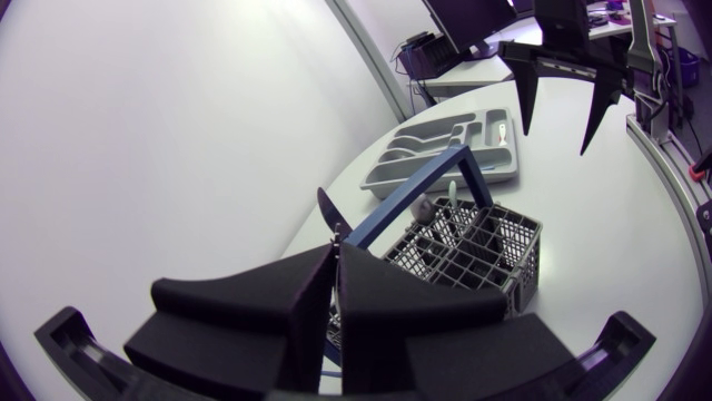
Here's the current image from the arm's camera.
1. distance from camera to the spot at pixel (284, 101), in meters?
0.801
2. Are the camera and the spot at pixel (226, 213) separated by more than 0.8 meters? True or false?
false
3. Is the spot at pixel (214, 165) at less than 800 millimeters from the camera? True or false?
true
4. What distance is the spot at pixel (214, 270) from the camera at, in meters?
0.512
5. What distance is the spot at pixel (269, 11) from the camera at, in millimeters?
817
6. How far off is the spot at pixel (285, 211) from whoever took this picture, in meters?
0.722
